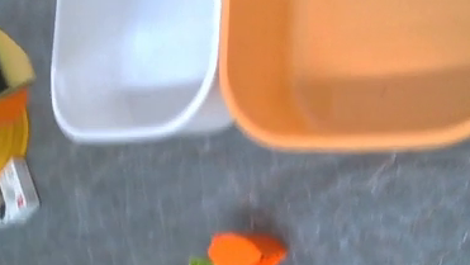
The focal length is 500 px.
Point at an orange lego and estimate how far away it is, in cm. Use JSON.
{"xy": [245, 255], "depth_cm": 29.9}
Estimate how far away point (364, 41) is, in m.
0.302
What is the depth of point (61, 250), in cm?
44.9
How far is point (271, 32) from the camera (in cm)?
31.1
